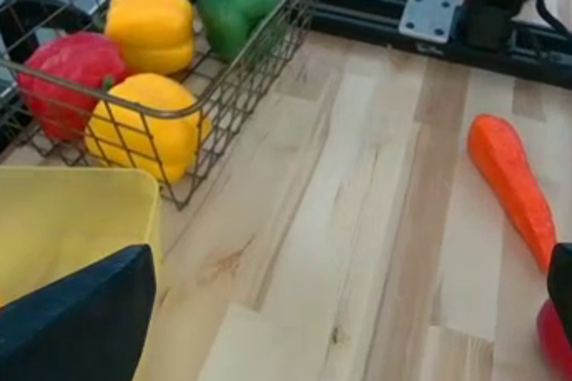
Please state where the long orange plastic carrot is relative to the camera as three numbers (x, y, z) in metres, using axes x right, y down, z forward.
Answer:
0.154, -0.023, 0.432
